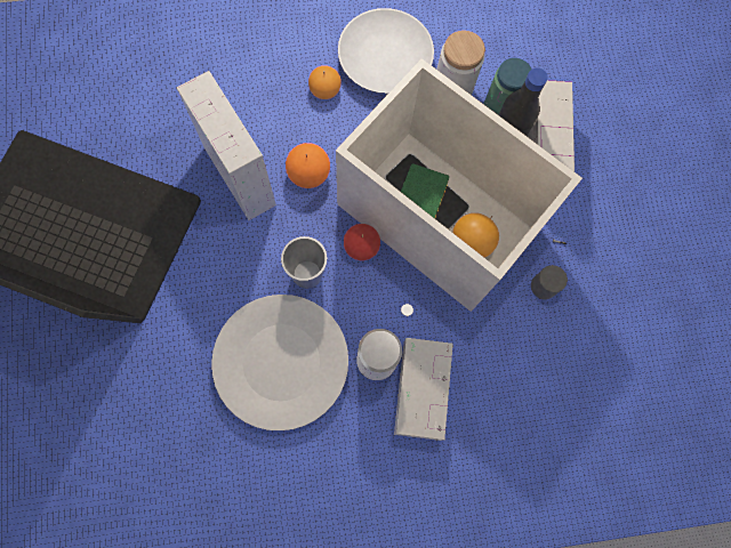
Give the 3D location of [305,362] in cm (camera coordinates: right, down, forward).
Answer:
(-9.9, 14.7, 110.0)

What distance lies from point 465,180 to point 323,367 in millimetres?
417

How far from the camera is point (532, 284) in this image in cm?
113.5

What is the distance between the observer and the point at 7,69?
1226 mm

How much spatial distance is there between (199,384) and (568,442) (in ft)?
2.003

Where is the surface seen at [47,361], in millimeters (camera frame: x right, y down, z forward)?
(-523, 144, 1091)

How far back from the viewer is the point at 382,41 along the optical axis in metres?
1.260

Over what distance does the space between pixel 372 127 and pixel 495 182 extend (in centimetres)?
25.7

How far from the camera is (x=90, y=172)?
1166 mm

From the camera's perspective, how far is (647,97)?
125.1 cm

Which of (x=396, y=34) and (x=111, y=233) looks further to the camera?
(x=396, y=34)

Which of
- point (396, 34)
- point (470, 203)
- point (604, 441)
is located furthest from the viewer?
point (396, 34)

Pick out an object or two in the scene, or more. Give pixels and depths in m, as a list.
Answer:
- laptop (86,230): 1.139 m
- box (424,389): 1.050 m
- cylinder (548,282): 1.094 m
- cup (304,262): 1.144 m

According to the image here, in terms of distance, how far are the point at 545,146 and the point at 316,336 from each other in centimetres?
49.5

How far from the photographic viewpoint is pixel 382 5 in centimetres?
128.5

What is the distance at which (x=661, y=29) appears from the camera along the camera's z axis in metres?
1.291

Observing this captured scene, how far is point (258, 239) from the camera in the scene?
1156 millimetres
